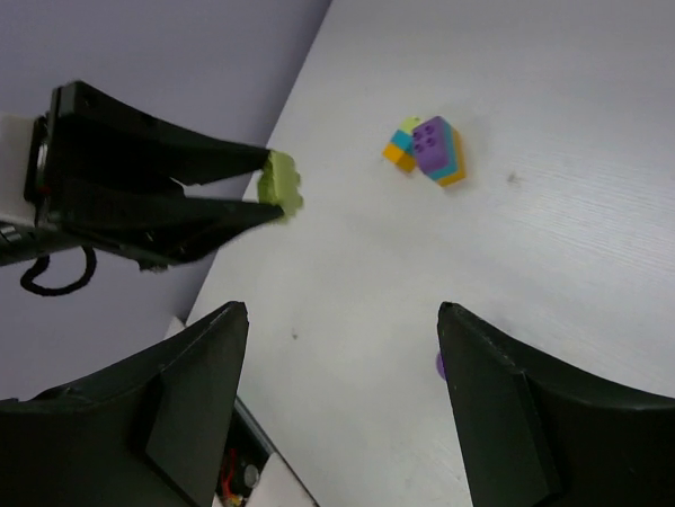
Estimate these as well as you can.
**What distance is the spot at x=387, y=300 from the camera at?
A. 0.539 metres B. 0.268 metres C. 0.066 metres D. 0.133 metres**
A

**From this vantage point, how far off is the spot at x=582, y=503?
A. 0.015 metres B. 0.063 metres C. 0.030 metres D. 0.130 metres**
B

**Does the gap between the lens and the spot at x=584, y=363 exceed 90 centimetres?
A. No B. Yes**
A

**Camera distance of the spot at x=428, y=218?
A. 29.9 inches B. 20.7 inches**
B

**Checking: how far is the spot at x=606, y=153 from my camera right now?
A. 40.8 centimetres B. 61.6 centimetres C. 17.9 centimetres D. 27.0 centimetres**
A

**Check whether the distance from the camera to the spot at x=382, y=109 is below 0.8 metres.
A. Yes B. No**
A

